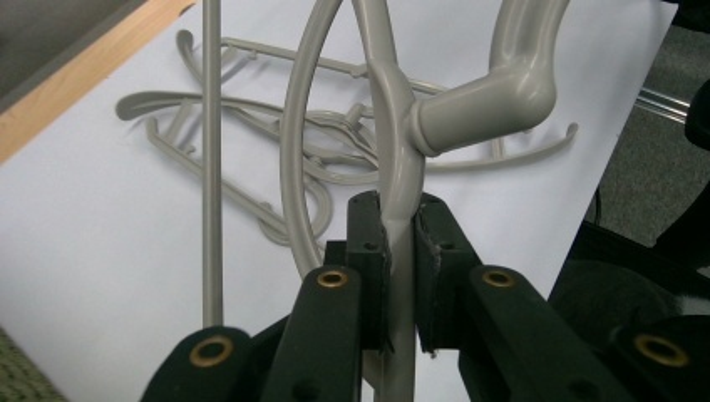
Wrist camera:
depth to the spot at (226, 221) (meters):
0.32
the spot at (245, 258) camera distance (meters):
0.30
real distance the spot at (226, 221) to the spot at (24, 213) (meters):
0.20
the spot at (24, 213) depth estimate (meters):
0.34
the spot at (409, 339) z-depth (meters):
0.09
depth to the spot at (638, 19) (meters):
0.38
